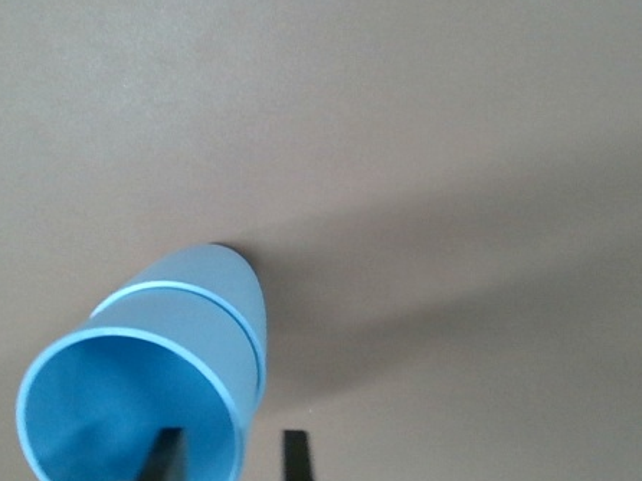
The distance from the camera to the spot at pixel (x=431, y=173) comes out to 314mm.
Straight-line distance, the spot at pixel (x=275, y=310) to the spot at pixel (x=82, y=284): 116mm.
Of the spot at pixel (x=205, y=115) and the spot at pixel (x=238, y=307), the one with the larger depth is the spot at pixel (x=205, y=115).
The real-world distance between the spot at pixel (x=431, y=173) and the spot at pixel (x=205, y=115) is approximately 128mm.
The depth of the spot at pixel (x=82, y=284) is 321mm.
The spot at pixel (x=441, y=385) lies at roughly 340mm from the camera.
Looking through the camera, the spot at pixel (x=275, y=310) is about 328mm away.
